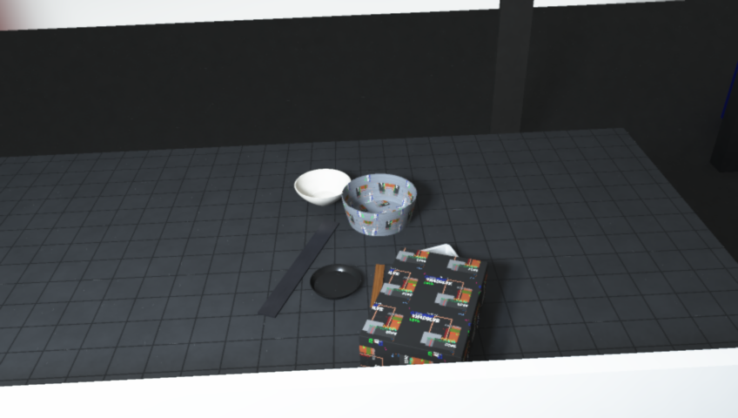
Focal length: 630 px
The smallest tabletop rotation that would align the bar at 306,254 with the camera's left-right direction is 70°.
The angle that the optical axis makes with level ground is 34°.
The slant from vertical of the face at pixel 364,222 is 11°.
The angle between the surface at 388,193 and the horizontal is 77°.
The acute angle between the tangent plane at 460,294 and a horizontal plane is 0°.
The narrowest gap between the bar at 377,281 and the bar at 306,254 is 5 inches.
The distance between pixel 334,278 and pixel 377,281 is 3 inches.
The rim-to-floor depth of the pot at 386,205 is 2 inches.
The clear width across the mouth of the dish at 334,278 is 4 inches.
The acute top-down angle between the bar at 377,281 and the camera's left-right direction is 85°.
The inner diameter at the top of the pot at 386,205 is 6 inches.
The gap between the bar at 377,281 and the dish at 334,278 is 1 inch.
